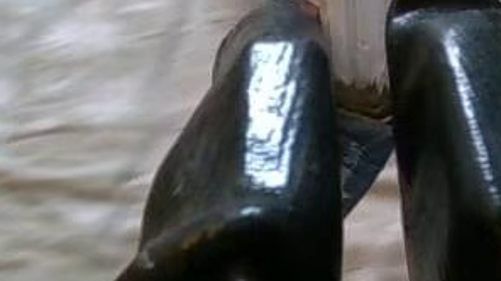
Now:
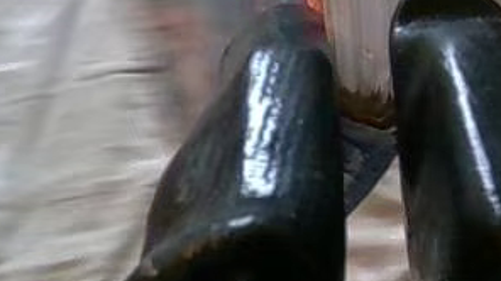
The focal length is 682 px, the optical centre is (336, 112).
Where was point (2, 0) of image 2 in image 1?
out of view
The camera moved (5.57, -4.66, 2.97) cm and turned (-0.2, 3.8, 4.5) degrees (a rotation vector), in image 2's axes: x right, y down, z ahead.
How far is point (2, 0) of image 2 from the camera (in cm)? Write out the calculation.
In image 1: out of view, so can't triangulate
Depth by eye: about 68.1 cm
